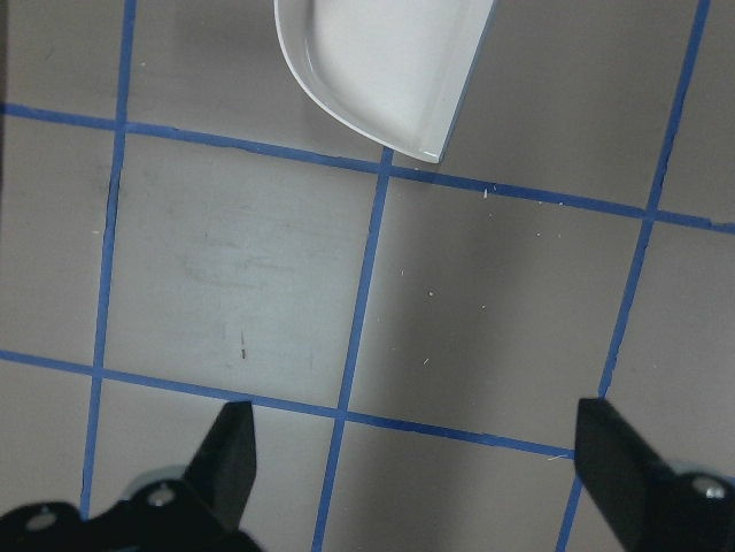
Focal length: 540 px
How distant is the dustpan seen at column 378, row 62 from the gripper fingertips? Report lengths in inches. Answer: 14.6
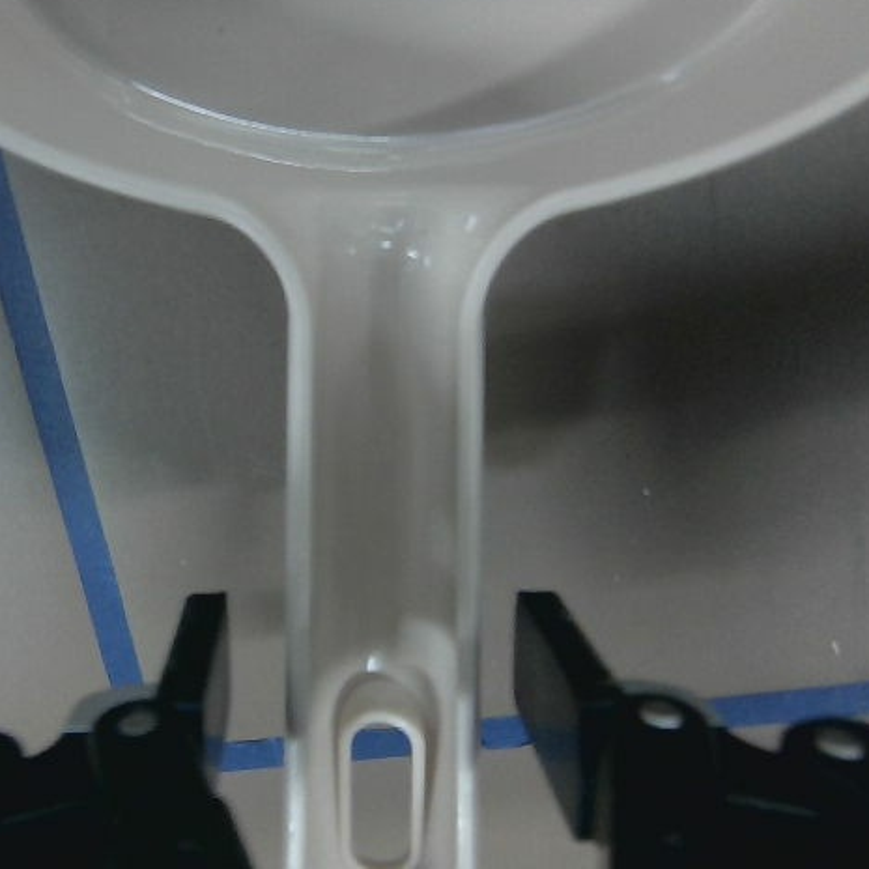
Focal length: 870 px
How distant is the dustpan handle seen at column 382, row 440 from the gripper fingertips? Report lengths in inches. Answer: 1.4
